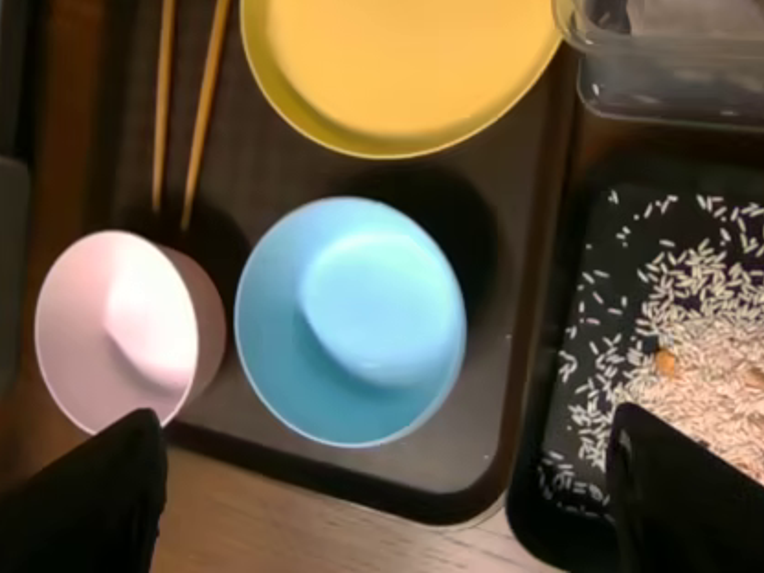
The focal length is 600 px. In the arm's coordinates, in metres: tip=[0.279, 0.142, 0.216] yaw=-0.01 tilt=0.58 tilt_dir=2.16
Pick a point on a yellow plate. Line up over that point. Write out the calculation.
Yellow plate: at (403, 37)
Where the gripper would land: (526, 327)
Offset right in the picture ≈ -0.065 m
Offset up in the picture ≈ 0.155 m
Picture right, in the arm's axes = (cos(yaw), sin(yaw)) = (cos(-0.01), sin(-0.01)) = (1.000, -0.010)
Picture up, in the arm's axes = (-sin(yaw), cos(yaw)) = (0.010, 1.000)
Move = offset right · picture right + offset up · picture up = -0.065 · (1.000, -0.010) + 0.155 · (0.010, 1.000) = (-0.063, 0.156) m
New position = tip + move = (0.279, 0.142) + (-0.063, 0.156) = (0.216, 0.298) m
Distance to move = √((-0.063)² + 0.156²) = 0.168 m
Lined up before moving (within 0.02 m)? 0.168 ≥ 0.02, so no
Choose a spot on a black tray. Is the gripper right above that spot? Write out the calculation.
Black tray: at (480, 190)
Where the gripper would land: (526, 327)
Offset right in the picture ≈ -0.023 m
Offset up in the picture ≈ 0.070 m
Picture right, in the arm's axes = (cos(yaw), sin(yaw)) = (cos(-0.01), sin(-0.01)) = (1.000, -0.010)
Picture up, in the arm's axes = (-sin(yaw), cos(yaw)) = (0.010, 1.000)
Move = offset right · picture right + offset up · picture up = -0.023 · (1.000, -0.010) + 0.070 · (0.010, 1.000) = (-0.022, 0.070) m
New position = tip + move = (0.279, 0.142) + (-0.022, 0.070) = (0.257, 0.212) m
Distance to move = √((-0.022)² + 0.070²) = 0.073 m
Lined up (within 0.02 m)? 0.073 ≥ 0.02, so no
